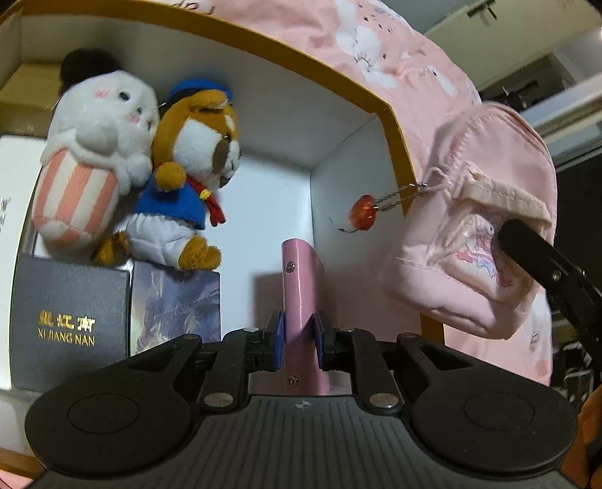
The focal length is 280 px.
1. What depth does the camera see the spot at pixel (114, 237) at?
5.7 inches
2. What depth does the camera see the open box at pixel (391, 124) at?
7.6 inches
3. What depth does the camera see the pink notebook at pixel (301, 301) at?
5.6 inches
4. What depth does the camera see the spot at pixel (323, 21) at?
10.2 inches
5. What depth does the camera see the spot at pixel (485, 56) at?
54.1 inches
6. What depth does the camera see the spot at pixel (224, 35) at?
5.0 inches
